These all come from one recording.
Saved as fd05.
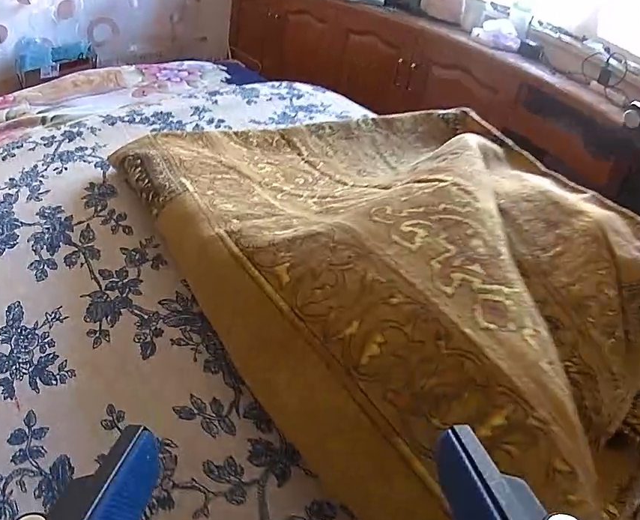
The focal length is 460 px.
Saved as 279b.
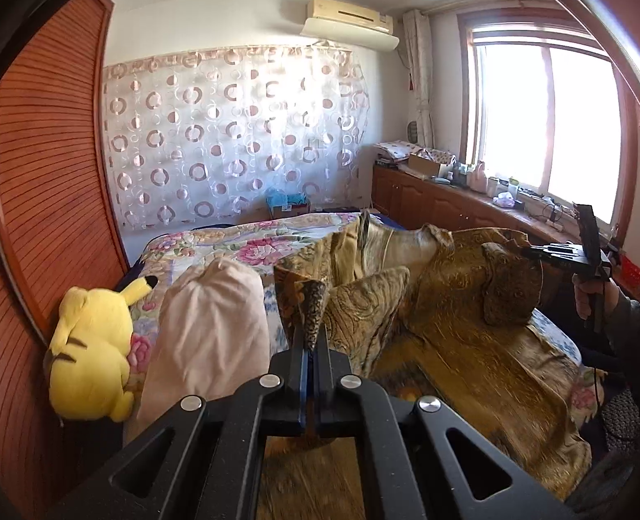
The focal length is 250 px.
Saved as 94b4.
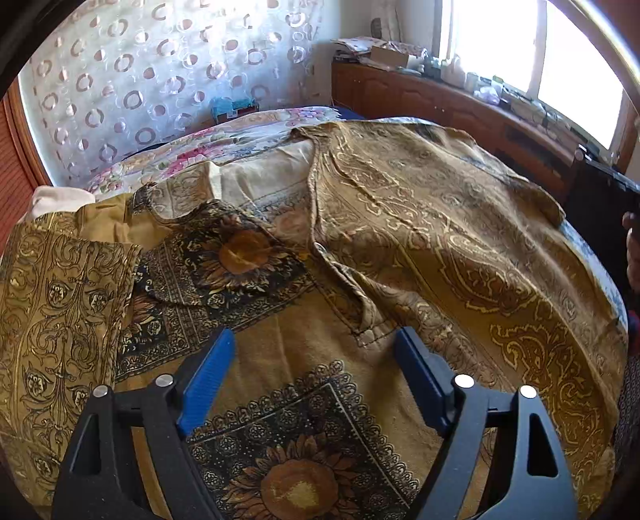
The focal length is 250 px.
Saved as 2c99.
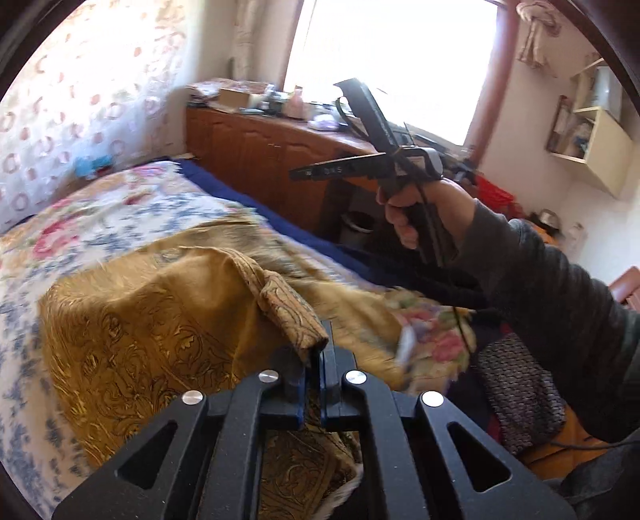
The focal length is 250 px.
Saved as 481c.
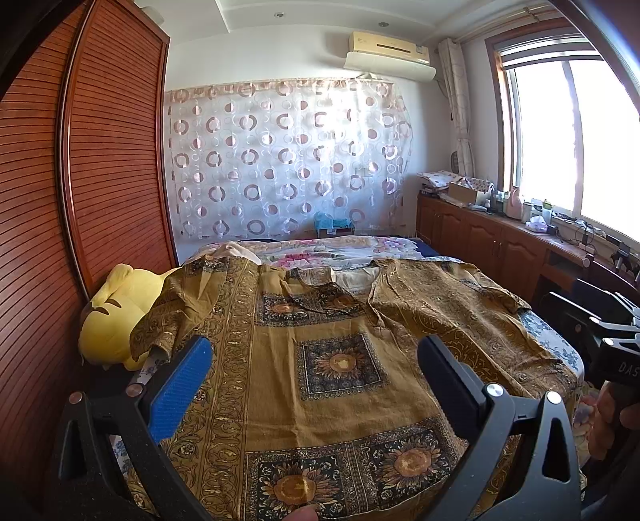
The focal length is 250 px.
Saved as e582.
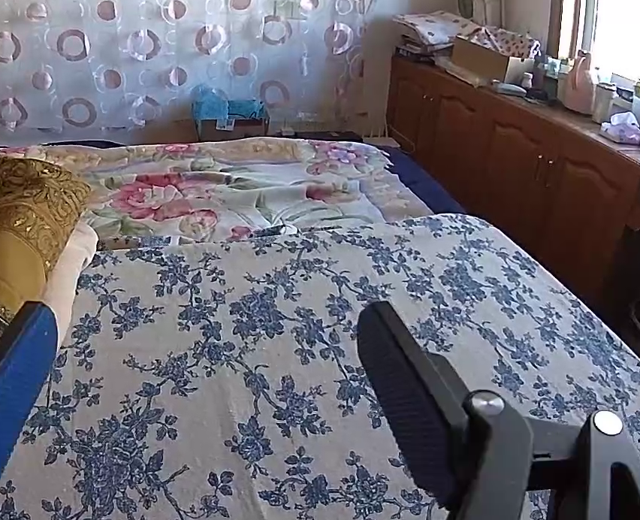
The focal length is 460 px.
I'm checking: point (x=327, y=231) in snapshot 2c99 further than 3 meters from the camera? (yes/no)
No
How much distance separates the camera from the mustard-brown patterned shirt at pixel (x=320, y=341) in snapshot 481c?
0.318 meters
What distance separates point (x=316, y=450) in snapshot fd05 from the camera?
0.153 meters
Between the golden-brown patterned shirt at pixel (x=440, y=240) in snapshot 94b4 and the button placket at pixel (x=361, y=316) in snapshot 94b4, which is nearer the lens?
The button placket
